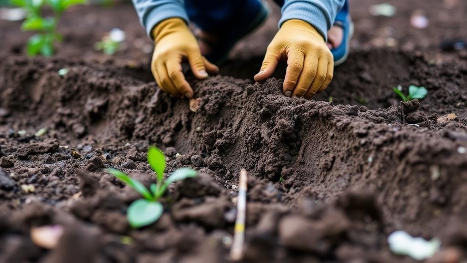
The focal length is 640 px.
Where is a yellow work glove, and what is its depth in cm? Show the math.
Location: (174, 55)
Edges: (168, 19), (187, 97)
Size in pixels = sqrt((187 - 168)**2 + (97 - 19)**2) = 80 px
Actual size ~ 13.9 cm
Distance = focal length * actual size / size in pixels = 640 * 13.9 / 80 = 111.2 cm
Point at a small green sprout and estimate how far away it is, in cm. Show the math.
Location: (155, 192)
Edges: (131, 225), (164, 155)
Size in pixels = sqrt((164 - 131)**2 + (225 - 155)**2) = 77 px
Actual size ~ 9.5 cm
Distance = focal length * actual size / size in pixels = 640 * 9.5 / 77 = 79.0 cm
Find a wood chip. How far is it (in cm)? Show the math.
Location: (46, 236)
Edges: (31, 238), (62, 233)
Size in pixels = sqrt((62 - 31)**2 + (238 - 233)**2) = 31 px
Actual size ~ 3.7 cm
Distance = focal length * actual size / size in pixels = 640 * 3.7 / 31 = 76.4 cm
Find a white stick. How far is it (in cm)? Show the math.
Location: (239, 218)
Edges: (236, 260), (244, 169)
Size in pixels = sqrt((244 - 236)**2 + (260 - 169)**2) = 91 px
Actual size ~ 10.8 cm
Distance = focal length * actual size / size in pixels = 640 * 10.8 / 91 = 76.0 cm
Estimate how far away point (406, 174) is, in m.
0.79
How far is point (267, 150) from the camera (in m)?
0.95
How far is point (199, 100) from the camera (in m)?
1.06
